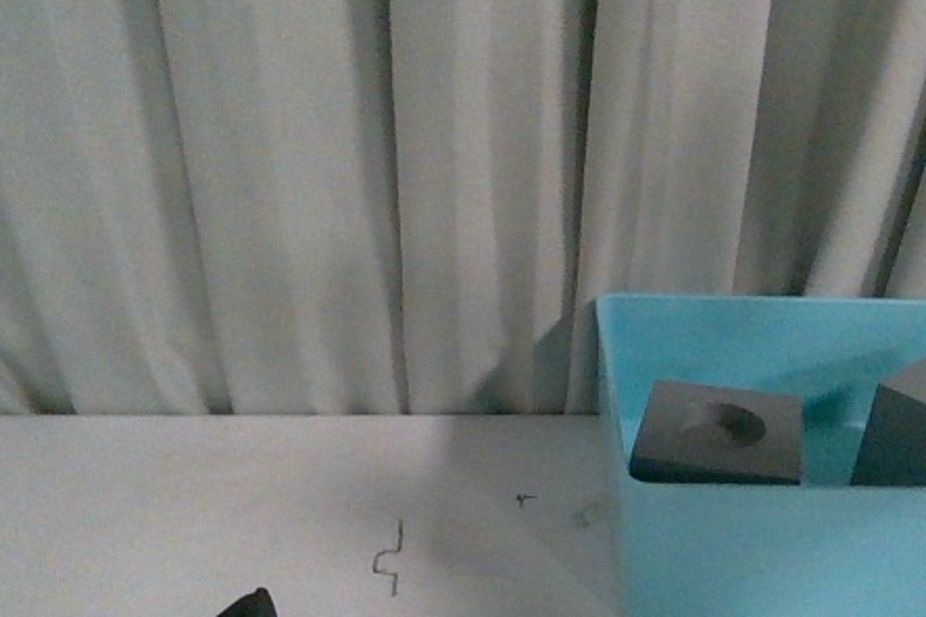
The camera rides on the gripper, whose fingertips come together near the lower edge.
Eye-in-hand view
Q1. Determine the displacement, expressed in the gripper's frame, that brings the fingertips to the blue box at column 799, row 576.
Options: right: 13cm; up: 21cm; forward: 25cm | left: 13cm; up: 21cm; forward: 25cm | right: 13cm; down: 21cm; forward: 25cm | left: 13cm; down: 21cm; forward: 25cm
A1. right: 13cm; down: 21cm; forward: 25cm

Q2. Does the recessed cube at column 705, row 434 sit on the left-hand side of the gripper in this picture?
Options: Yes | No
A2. No

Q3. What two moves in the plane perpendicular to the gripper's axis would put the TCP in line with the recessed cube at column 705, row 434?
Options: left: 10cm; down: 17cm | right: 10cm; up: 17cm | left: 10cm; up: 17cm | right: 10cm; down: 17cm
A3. right: 10cm; down: 17cm

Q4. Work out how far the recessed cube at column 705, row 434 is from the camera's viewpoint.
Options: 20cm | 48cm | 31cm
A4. 48cm

